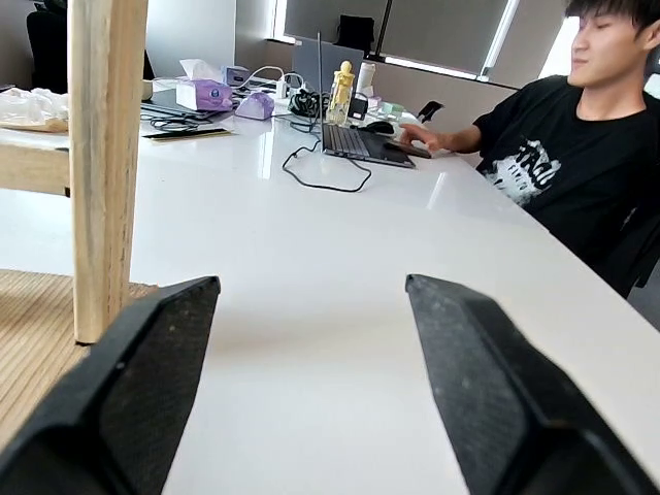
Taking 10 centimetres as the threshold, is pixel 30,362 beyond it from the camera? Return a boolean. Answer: True
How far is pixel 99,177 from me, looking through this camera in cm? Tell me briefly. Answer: Close to 16 centimetres.
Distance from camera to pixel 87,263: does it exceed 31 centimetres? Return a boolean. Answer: False
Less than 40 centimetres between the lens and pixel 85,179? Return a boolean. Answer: True
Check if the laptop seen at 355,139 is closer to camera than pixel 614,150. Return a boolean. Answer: False
